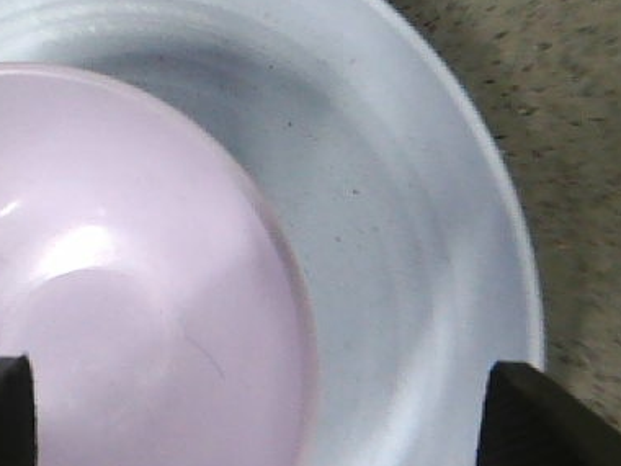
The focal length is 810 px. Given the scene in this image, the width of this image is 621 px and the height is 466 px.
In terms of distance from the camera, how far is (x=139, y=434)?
20.6 cm

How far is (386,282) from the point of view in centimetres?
20.6

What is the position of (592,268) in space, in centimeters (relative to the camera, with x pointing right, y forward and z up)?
(7.1, 21.0, -0.9)

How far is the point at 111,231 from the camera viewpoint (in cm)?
21.4

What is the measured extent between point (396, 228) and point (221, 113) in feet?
0.185

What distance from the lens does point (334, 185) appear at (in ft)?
0.691

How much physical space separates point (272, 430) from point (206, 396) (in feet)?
0.084

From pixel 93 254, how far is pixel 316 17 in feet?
0.281

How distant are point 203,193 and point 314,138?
1.66 inches

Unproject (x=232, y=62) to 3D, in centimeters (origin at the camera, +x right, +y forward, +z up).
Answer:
(-2.1, 21.7, 4.6)

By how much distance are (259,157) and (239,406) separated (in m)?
0.065

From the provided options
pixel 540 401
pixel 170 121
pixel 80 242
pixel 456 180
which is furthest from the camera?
pixel 80 242

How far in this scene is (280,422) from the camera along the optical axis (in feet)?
0.597

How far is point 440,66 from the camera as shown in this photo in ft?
0.627

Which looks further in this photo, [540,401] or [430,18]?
[430,18]

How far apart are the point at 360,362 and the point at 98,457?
71 mm

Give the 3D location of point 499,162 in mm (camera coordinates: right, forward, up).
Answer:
(43, 186, 16)

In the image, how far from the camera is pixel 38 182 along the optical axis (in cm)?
20.9

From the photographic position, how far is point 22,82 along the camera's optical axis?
0.181 meters

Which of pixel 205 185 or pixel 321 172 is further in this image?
pixel 321 172

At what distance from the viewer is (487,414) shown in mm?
119

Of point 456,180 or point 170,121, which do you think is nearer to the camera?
point 170,121

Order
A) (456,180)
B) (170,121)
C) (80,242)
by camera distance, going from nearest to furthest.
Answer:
1. (170,121)
2. (456,180)
3. (80,242)
